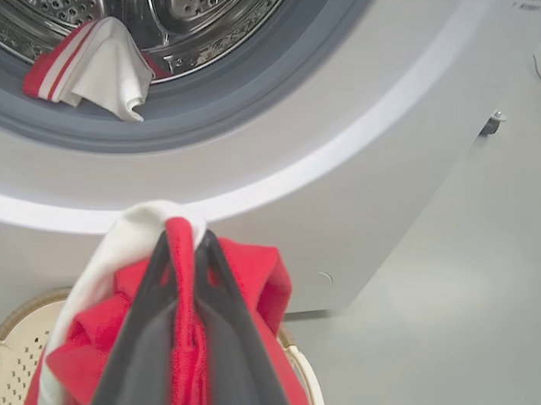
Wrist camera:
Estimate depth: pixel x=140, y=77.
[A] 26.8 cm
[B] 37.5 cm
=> [A]
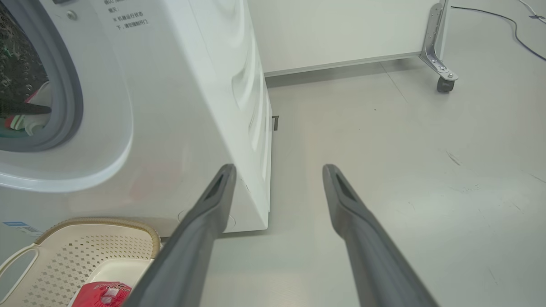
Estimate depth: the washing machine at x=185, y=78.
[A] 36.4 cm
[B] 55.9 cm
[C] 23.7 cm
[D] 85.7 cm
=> [C]
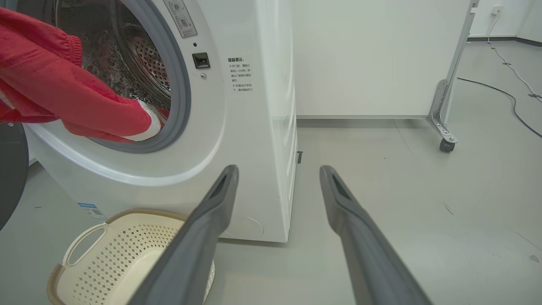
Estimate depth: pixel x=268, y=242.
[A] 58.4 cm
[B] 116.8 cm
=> [A]
